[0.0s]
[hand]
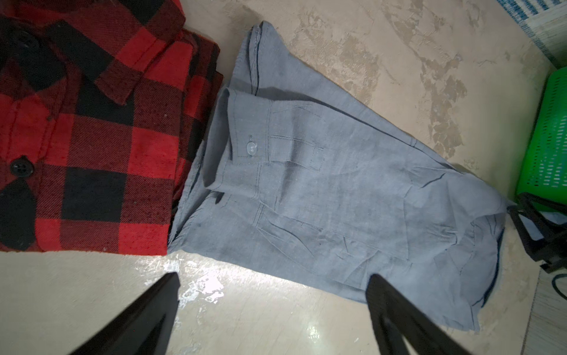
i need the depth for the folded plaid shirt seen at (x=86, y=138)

Roughly 15.2 cm.

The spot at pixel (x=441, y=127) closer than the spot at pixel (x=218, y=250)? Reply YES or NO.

NO.

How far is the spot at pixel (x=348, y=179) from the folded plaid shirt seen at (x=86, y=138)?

Roughly 28.7 cm.

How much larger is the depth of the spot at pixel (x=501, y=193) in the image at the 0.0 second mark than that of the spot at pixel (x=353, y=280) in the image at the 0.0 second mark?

Roughly 13.5 cm.

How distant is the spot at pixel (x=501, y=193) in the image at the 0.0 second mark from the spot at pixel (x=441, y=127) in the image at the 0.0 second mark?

Roughly 24.4 cm.

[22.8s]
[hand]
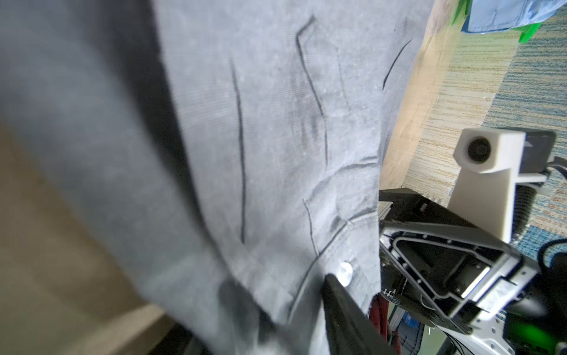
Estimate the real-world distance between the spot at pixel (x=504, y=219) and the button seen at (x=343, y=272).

Roughly 15.1 cm.

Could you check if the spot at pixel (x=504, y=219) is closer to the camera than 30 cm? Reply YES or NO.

YES.

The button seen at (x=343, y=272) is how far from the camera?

Roughly 10.8 cm.

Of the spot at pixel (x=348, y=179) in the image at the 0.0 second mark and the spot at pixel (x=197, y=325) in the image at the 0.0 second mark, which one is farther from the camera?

The spot at pixel (x=348, y=179) in the image at the 0.0 second mark.

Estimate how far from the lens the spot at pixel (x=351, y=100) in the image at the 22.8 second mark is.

Roughly 8.9 cm.

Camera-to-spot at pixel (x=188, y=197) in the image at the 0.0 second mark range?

Roughly 19.3 cm.

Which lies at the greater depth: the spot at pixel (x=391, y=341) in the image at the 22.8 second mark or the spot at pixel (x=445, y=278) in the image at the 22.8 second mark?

The spot at pixel (x=391, y=341) in the image at the 22.8 second mark.

